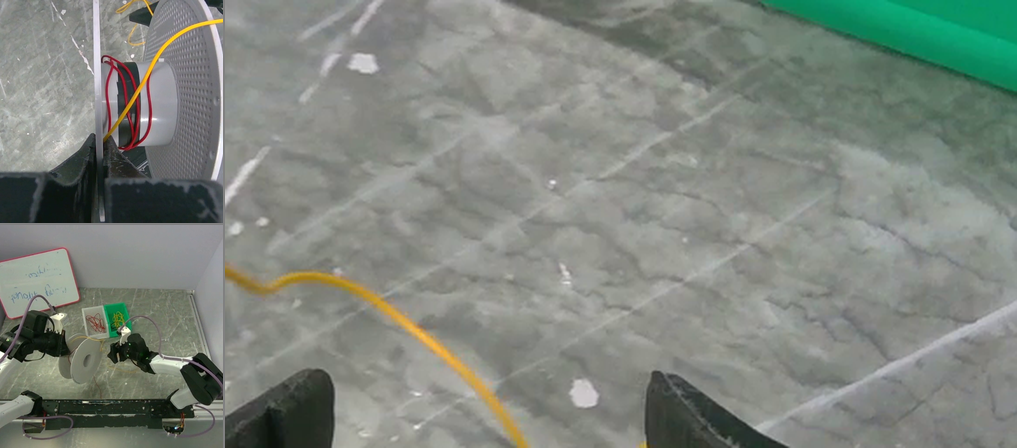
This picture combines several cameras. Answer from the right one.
- which one closer to camera, the spot at pixel <814, 333> or the green bin at <985, 4>? Use a full sentence.
- For the spot at pixel <814, 333> versus the green bin at <985, 4>, closer to the camera is the green bin at <985, 4>.
- Give an estimate of the distance between the green bin at <985, 4> and the spot at pixel <705, 241>. (in centimetres) No need to be exact. Use a full sentence.
- The Euclidean distance from the green bin at <985, 4> to the spot at pixel <705, 241> measures 7 centimetres.
- How far into the scene is the spot at pixel <705, 241>, counting from the camera? (in centimetres) No need to be exact. Use a full sentence.
- The camera sees the spot at pixel <705, 241> at a depth of 19 centimetres.
- Guess how far the spot at pixel <773, 416> is from the lens. (in centimetres) No need to be exact. Use a full sentence.
- The z-distance from the camera to the spot at pixel <773, 416> is 18 centimetres.
- From the viewpoint of this shot, is the spot at pixel <655, 104> under 38 centimetres away? Yes or no?
- yes
- What's the distance to the spot at pixel <741, 212> from the camera position? (in centimetres) No need to be exact. Use a full sentence.
- From the lens, the spot at pixel <741, 212> is about 19 centimetres away.
